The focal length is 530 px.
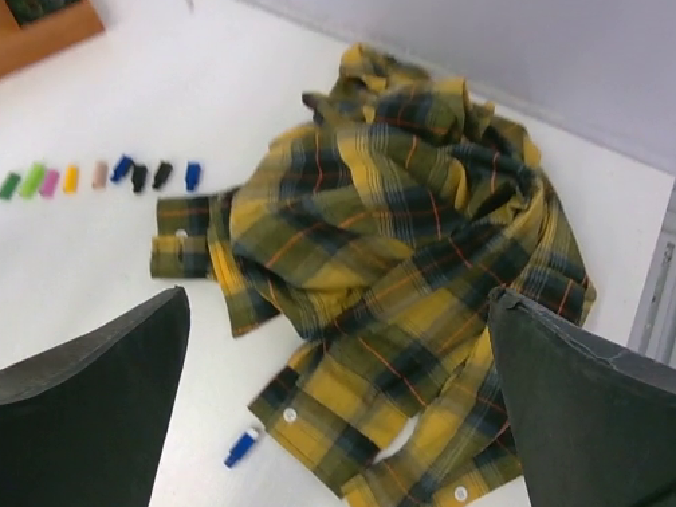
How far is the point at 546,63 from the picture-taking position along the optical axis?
560 mm

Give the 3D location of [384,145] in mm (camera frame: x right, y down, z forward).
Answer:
(37, -86, 415)

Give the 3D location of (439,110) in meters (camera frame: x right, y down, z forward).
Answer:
(0.089, -0.126, 0.455)

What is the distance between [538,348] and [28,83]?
722mm

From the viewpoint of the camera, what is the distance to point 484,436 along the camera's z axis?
0.432 m

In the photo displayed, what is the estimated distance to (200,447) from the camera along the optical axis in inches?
19.63

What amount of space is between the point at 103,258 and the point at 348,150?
1.009ft

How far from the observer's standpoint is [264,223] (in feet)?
1.611

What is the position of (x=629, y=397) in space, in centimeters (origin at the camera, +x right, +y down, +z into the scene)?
(4.3, 2.1, 7.7)

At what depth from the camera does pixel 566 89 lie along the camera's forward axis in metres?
0.578

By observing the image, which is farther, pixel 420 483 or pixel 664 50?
pixel 664 50

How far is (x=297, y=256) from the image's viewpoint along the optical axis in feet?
1.625

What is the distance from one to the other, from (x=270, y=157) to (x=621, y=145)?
41.8cm

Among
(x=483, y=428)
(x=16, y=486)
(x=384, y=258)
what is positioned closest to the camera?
(x=16, y=486)

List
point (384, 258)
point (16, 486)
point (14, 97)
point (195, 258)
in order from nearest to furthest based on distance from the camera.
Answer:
1. point (16, 486)
2. point (384, 258)
3. point (195, 258)
4. point (14, 97)

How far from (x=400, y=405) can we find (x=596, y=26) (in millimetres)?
410

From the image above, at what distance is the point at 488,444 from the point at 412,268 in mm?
160

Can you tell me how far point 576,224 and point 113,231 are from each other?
513 mm

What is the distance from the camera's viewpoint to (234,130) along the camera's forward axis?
62.2 centimetres

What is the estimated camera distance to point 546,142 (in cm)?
61.7

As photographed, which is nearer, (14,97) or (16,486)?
(16,486)

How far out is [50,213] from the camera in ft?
1.911

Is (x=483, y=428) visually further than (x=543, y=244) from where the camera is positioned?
No
